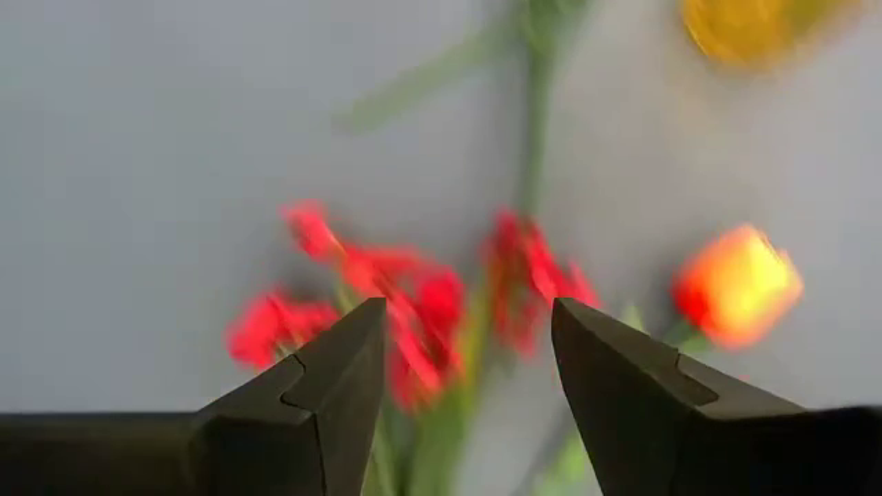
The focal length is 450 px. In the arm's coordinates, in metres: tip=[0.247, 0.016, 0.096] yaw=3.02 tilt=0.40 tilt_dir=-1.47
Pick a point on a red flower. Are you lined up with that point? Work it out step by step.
Red flower: pixel (277, 323)
Spot straight below the gripper: (481, 289)
Gap right in the picture: about -0.089 m
Gap up in the picture: about -0.015 m
Picture right, in the arm's axes = (cos(yaw), sin(yaw)) = (cos(3.02), sin(3.02)) = (-0.993, 0.121)
Picture up, in the arm's axes = (-sin(yaw), cos(yaw)) = (-0.121, -0.993)
Move = gap right * picture right + gap up * picture up = -0.089 * (-0.993, 0.121) + (-0.015) * (-0.121, -0.993) = (0.090, 0.004) m
New position = tip + move = (0.247, 0.016) + (0.090, 0.004) = (0.337, 0.020) m
Distance to move = sqrt(0.090^2 + 0.004^2) = 0.090 m
Lined up (within 0.02 m)? 0.090 >= 0.02, so no
